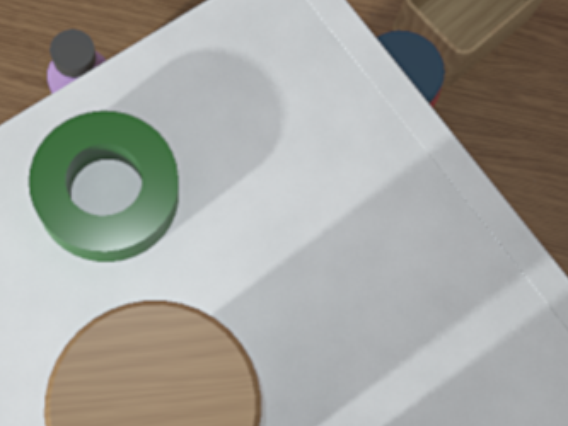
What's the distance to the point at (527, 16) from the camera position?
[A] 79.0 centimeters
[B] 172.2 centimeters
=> [A]
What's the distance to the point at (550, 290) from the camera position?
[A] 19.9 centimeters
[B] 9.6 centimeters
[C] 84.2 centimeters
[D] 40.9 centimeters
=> [D]
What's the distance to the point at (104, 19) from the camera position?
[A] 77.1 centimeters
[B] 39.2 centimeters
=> [A]
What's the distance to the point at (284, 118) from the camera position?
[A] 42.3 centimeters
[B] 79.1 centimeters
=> [A]
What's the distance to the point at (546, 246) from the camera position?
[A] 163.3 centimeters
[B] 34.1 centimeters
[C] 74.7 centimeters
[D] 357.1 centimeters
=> [C]
